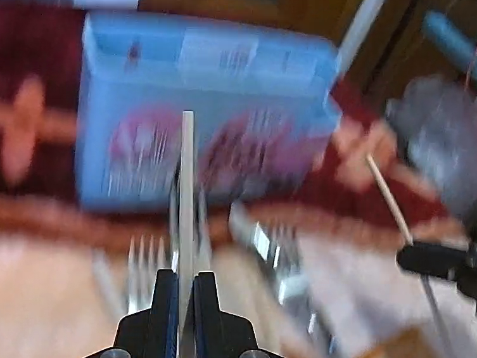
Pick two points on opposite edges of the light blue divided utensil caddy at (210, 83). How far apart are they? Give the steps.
Actual size ~ 11.5 cm
Endpoints: (204, 186), (214, 22)
Apparent size = sqrt((214 - 204)**2 + (186 - 22)**2) = 164 px
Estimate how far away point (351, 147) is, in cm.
40.1
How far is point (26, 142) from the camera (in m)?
0.278
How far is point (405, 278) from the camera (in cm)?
28.4
